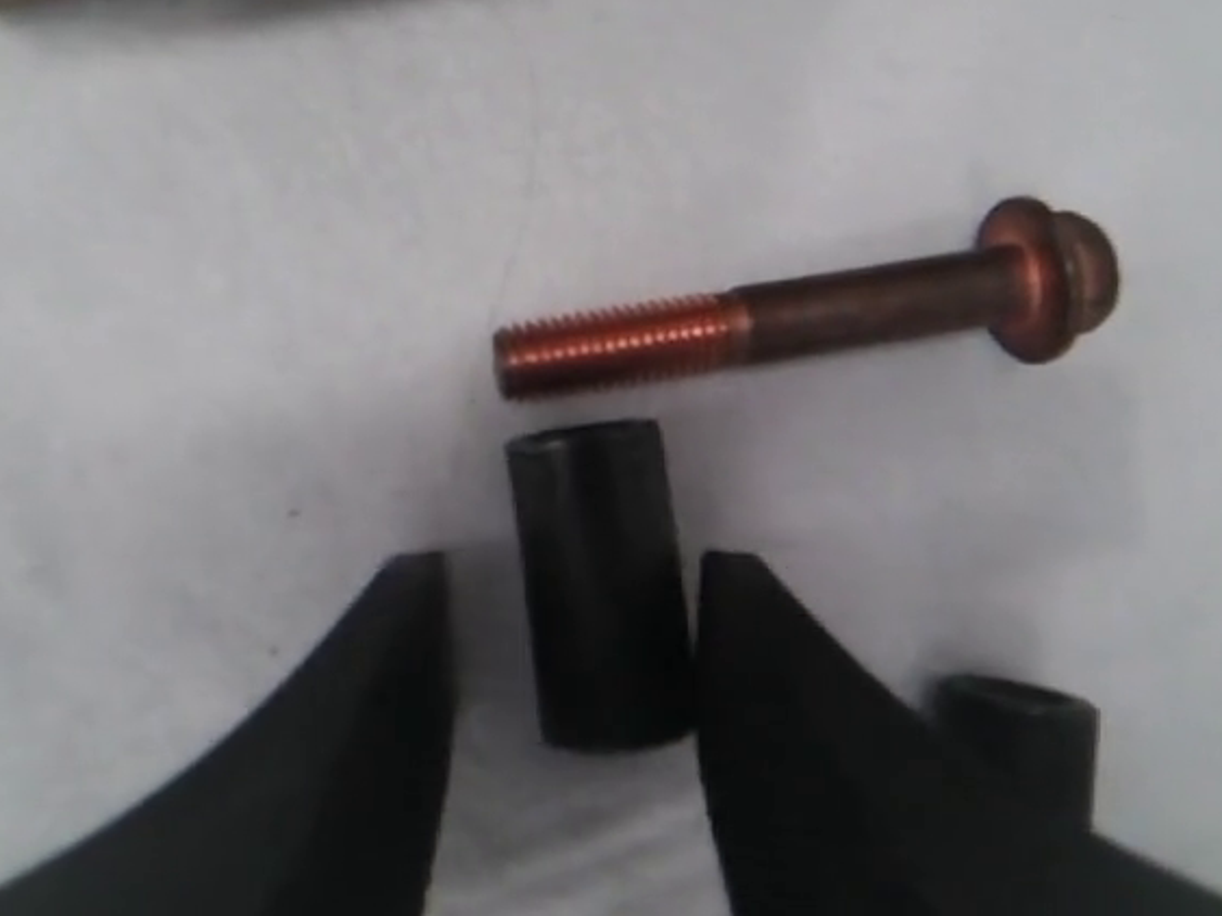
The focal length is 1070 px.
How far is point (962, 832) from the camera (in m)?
0.067
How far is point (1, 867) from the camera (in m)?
0.118
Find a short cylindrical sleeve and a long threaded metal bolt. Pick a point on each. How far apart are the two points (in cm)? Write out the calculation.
Short cylindrical sleeve: pixel (602, 593), depth ≈ 11.8 cm
Long threaded metal bolt: pixel (799, 309), depth ≈ 13.1 cm
Gap across the image ≈ 4.0 cm
Depth gap = 13.1 − 11.8 = 1.3 cm
Distance = √(gap across the image² + depth gap²) = √(4.0² + 1.3²) = 4.2 cm
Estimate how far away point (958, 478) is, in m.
0.145
